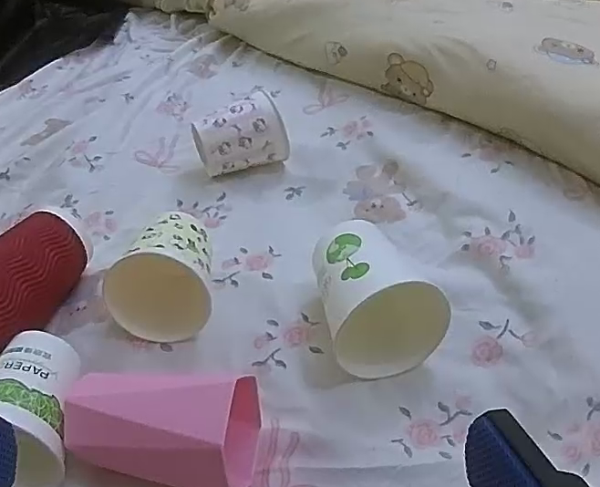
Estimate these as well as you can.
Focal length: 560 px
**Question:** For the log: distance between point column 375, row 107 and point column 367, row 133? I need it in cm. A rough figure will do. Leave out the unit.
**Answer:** 5

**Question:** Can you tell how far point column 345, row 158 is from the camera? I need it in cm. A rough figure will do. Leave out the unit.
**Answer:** 50

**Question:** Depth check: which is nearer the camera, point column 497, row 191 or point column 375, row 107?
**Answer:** point column 497, row 191

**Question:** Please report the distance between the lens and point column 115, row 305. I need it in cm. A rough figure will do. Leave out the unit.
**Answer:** 35

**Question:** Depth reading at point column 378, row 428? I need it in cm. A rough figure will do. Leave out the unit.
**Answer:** 30

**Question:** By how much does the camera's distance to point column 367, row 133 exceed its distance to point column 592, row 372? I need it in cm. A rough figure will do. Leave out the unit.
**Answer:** 21

